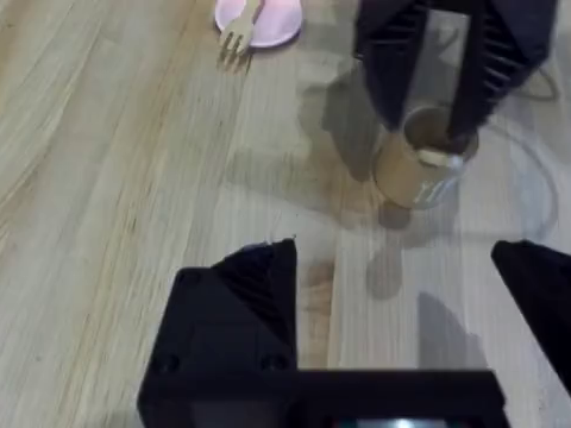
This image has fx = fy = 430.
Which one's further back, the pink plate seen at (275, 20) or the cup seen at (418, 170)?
the pink plate
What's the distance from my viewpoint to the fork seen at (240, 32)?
14.9 inches
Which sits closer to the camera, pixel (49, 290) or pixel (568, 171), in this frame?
pixel (49, 290)
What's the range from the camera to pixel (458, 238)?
12.5 inches
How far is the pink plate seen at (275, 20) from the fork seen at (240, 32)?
1.7 inches
